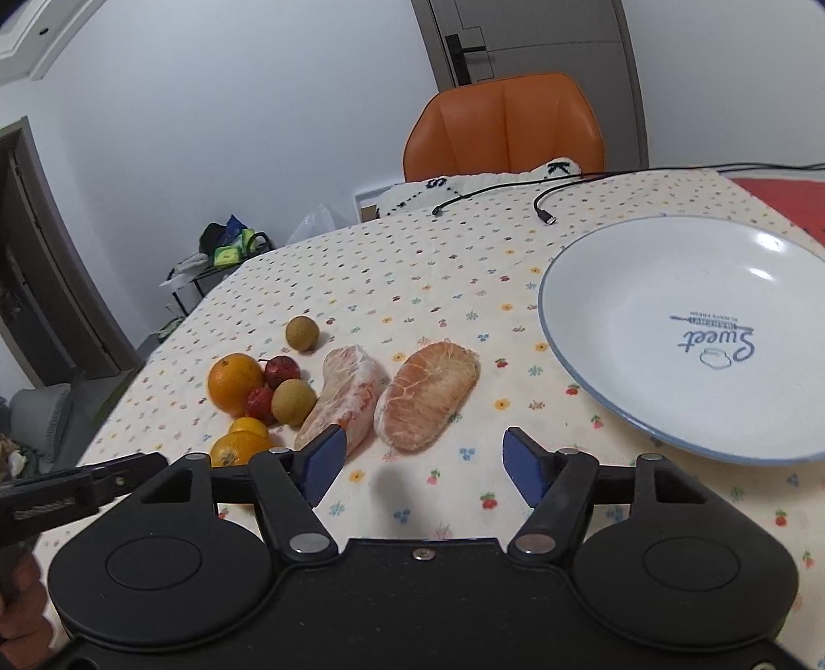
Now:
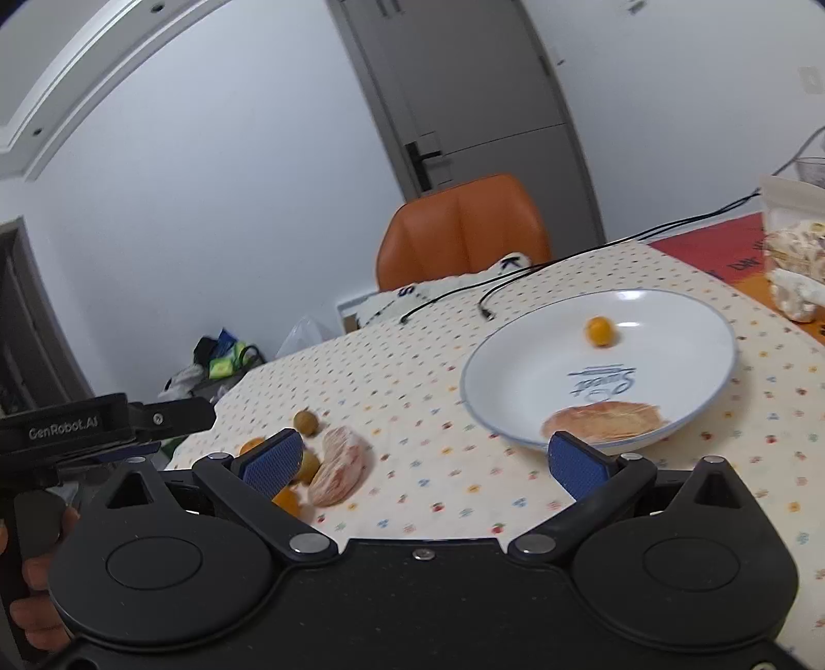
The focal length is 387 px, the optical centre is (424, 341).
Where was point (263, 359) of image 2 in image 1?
[271, 248]
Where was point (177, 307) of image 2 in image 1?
[185, 193]
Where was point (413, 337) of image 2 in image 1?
[449, 233]
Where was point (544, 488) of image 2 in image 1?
hidden
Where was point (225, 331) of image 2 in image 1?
[233, 217]
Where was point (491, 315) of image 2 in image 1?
[551, 219]
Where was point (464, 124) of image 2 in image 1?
[513, 23]
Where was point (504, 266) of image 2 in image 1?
[551, 170]
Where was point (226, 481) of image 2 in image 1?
on the gripper
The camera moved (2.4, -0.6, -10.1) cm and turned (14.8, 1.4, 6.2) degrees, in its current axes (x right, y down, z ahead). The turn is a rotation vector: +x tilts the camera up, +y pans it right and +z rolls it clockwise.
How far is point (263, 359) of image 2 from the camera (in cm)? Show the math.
Same point in image 1: (271, 248)
Lens distortion: too large to triangulate
Depth: about 195.9 cm
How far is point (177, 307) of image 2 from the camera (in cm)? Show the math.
Same point in image 1: (185, 193)
Lens distortion: too large to triangulate
Depth: about 186.3 cm
